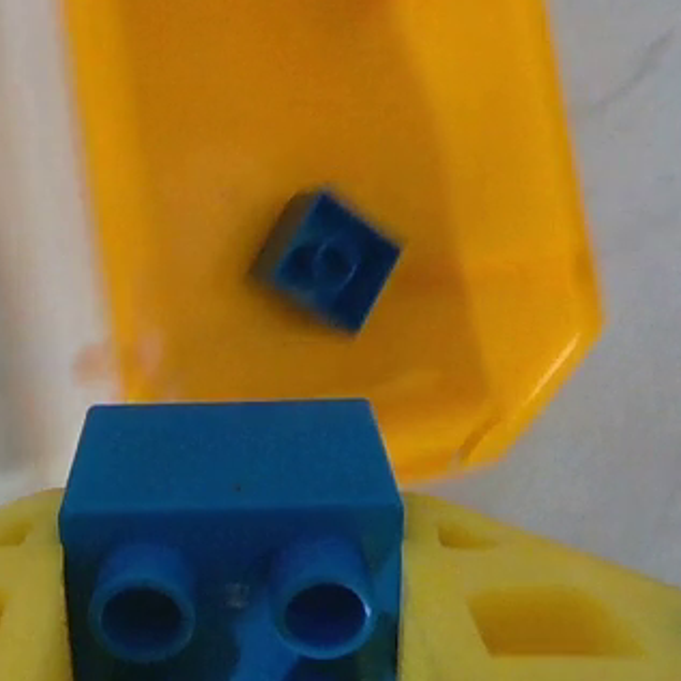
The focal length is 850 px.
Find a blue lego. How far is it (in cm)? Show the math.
Location: (233, 531)
Opposite edges: (65, 568), (400, 568)
Apparent size = 400 - 65 = 335 px
Physical size ≈ 3.0 cm
Distance = focal length * physical size / apparent size = 850 * 3.0 / 335 = 7.6 cm
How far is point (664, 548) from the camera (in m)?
0.307
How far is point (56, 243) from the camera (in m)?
0.157
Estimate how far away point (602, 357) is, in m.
0.303
